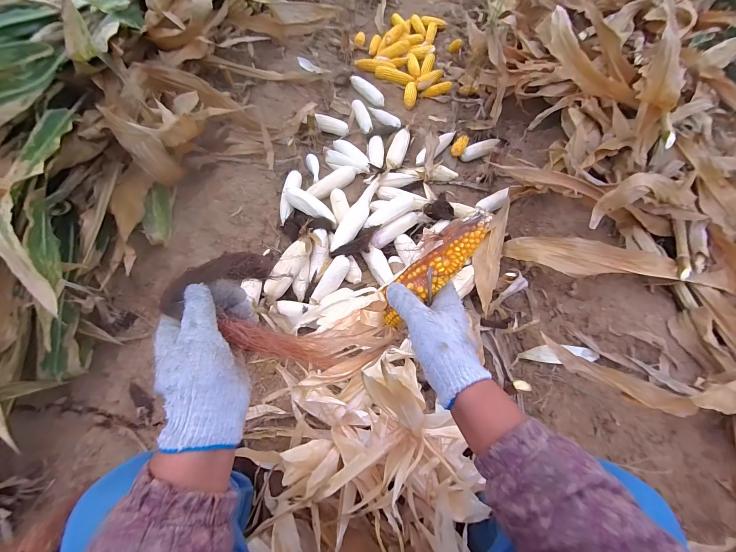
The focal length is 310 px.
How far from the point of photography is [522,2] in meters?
1.31

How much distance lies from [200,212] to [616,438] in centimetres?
131.3

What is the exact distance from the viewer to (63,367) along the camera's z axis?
692 millimetres

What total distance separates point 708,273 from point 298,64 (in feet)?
5.46

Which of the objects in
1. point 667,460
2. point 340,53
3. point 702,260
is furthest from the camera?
point 340,53

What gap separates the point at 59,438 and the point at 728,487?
1.46m

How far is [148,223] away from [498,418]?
1083 millimetres

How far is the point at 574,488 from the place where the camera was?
0.853 feet

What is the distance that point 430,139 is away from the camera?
3.846ft

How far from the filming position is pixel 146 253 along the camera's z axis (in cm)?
94.1

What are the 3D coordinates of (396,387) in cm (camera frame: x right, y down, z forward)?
(5.1, 20.1, 56.6)

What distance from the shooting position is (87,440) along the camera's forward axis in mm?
671

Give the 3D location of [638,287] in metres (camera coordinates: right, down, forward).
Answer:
(0.776, 0.033, 0.901)

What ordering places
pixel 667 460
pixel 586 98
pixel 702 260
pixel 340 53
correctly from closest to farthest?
pixel 667 460
pixel 702 260
pixel 586 98
pixel 340 53

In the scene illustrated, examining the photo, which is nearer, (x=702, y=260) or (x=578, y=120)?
(x=702, y=260)

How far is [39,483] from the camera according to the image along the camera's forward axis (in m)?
0.65

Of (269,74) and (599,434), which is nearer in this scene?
(599,434)

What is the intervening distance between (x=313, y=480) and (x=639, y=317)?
0.96m

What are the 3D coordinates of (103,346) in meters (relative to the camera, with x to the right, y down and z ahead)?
(-0.670, 0.179, 0.792)

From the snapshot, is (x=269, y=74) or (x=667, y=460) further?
(x=269, y=74)

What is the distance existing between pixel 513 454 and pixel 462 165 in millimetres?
1176

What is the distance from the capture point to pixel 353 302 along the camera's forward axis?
378mm

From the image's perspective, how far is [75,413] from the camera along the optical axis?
2.424 feet
